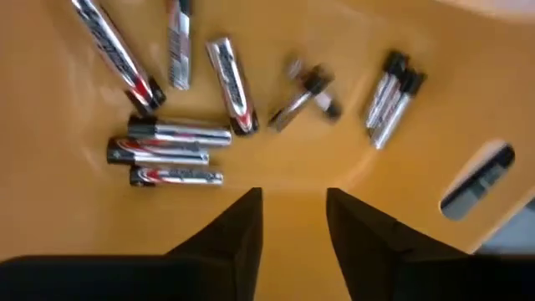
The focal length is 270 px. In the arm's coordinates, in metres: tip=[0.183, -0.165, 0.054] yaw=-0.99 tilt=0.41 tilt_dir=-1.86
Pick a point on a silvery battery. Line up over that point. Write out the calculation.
Silvery battery: pixel (180, 62)
Going straight down, the gripper lands at: (261, 129)
Error right in the image ≈ -0.035 m
Error up in the image ≈ 0.041 m
Image right, in the arm's axes = (cos(yaw), sin(yaw)) = (cos(-0.99), sin(-0.99)) = (0.549, -0.836)
Image up, in the arm's axes = (-sin(yaw), cos(yaw)) = (0.836, 0.549)
Move = error right × image right + error up × image up = -0.035 × (0.549, -0.836) + 0.041 × (0.836, 0.549) = (0.015, 0.052) m
Goal = tip + move = (0.183, -0.165) + (0.015, 0.052) = (0.198, -0.113) m
Length of the move = √(0.015² + 0.052²) = 0.054 m
Already lined up (within 0.02 m)? 0.054 ≥ 0.02, so no
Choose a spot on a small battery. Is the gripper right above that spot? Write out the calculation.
Small battery: pixel (147, 176)
Going straight down, the gripper lands at: (261, 129)
Error right in the image ≈ -0.063 m
Error up in the image ≈ -0.012 m
Image right, in the arm's axes = (cos(yaw), sin(yaw)) = (cos(-0.99), sin(-0.99)) = (0.549, -0.836)
Image up, in the arm's axes = (-sin(yaw), cos(yaw)) = (0.836, 0.549)
Move = error right × image right + error up × image up = -0.063 × (0.549, -0.836) + (-0.012) × (0.836, 0.549) = (-0.045, 0.046) m
Goal = tip + move = (0.183, -0.165) + (-0.045, 0.046) = (0.138, -0.119) m
Length of the move = √((-0.045)² + 0.046²) = 0.064 m
Lined up (within 0.02 m)? 0.064 ≥ 0.02, so no
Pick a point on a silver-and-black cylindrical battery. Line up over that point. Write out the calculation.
Silver-and-black cylindrical battery: pixel (129, 151)
Going straight down, the gripper lands at: (261, 129)
Error right in the image ≈ -0.067 m
Error up in the image ≈ 0.004 m
Image right, in the arm's axes = (cos(yaw), sin(yaw)) = (cos(-0.99), sin(-0.99)) = (0.549, -0.836)
Image up, in the arm's axes = (-sin(yaw), cos(yaw)) = (0.836, 0.549)
Move = error right × image right + error up × image up = -0.067 × (0.549, -0.836) + 0.004 × (0.836, 0.549) = (-0.033, 0.058) m
Goal = tip + move = (0.183, -0.165) + (-0.033, 0.058) = (0.150, -0.107) m
Length of the move = √((-0.033)² + 0.058²) = 0.067 m
Already lined up (within 0.02 m)? 0.067 ≥ 0.02, so no
